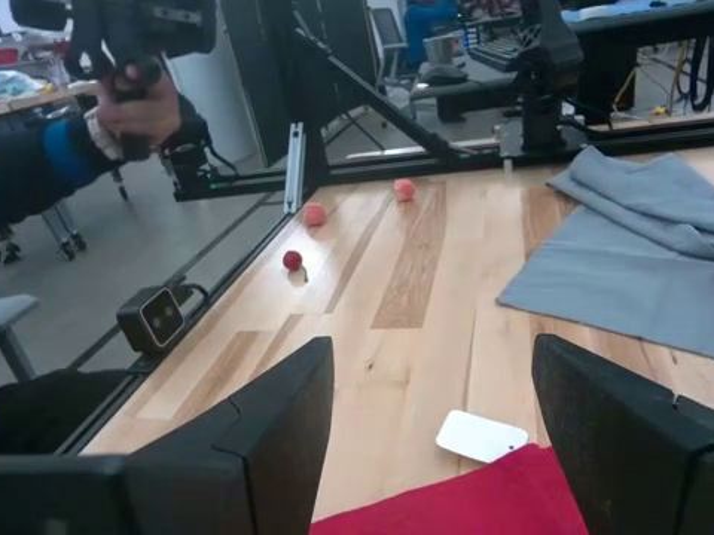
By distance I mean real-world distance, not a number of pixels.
* **dist point (37, 60) to point (702, 92):** 3.778 m
* **nearest pick (point (412, 254), the loose berries @ (313, 214)):** point (412, 254)
* **farthest of point (91, 260) and point (386, 489):** point (91, 260)
* **viewer distance to point (702, 92):** 1.364 m
* **distance from point (95, 494) to the loose berries @ (313, 214):** 0.631 m
* **point (95, 494) observed depth:** 0.036 m
* **point (37, 60) depth:** 3.300 m
* **lens-to-point (134, 422) distance:** 0.376 m
